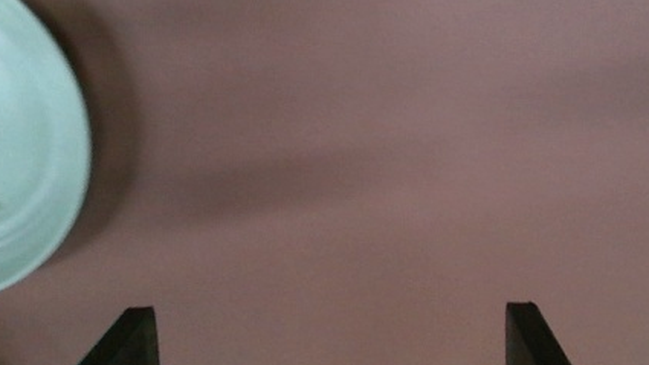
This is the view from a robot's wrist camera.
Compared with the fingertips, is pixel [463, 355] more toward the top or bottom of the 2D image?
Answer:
Bottom
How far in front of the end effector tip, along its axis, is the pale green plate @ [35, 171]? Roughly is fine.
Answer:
16 centimeters
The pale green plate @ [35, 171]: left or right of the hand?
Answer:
Left
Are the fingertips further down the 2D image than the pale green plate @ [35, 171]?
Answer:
Yes
